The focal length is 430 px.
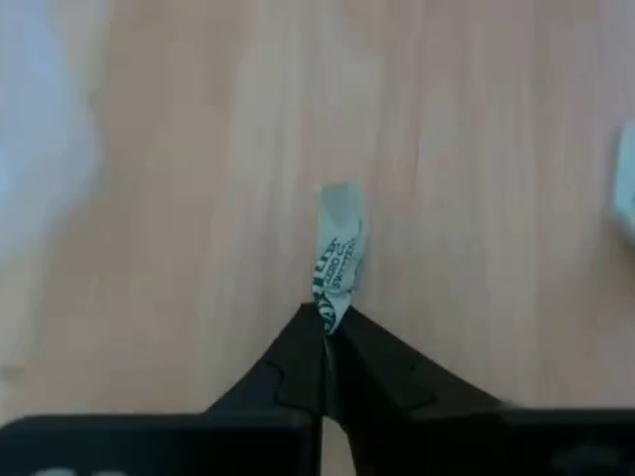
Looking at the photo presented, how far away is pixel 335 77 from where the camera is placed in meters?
0.143

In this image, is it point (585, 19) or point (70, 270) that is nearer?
point (70, 270)

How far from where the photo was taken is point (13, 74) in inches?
5.37

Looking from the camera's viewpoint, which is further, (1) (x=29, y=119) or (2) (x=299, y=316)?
(1) (x=29, y=119)

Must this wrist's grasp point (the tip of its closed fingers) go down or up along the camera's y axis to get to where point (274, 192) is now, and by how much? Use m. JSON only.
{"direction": "up", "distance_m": 0.034}

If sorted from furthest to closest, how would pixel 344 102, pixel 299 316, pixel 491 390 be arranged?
pixel 344 102 → pixel 491 390 → pixel 299 316

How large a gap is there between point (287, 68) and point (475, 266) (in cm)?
8.7

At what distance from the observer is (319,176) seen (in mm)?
133

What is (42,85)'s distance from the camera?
0.446ft

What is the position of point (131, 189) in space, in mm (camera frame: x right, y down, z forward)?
(-58, -15, 128)

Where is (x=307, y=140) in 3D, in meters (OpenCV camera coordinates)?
(-0.003, -0.031, 0.136)

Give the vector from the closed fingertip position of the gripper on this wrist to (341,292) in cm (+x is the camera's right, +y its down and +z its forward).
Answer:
(0.5, -0.6, 0.1)

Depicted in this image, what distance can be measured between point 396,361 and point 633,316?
0.305ft

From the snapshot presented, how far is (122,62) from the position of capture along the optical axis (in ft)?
0.459

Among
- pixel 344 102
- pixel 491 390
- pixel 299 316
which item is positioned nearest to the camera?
pixel 299 316

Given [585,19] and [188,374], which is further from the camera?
[585,19]

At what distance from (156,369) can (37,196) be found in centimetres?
6.6

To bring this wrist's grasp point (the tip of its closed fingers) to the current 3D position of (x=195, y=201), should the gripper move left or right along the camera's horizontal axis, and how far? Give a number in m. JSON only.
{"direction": "left", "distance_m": 0.039}

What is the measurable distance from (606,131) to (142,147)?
0.486 feet

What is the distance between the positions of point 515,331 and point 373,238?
0.155ft

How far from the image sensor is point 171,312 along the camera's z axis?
0.392 ft

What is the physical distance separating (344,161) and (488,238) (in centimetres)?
4.9

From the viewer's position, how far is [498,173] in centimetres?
13.7

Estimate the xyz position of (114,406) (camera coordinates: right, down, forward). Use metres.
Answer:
(-0.055, 0.046, 0.112)

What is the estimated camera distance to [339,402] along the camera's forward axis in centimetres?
9.7

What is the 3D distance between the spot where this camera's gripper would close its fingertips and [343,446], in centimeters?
3.5

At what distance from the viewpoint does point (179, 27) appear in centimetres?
14.5
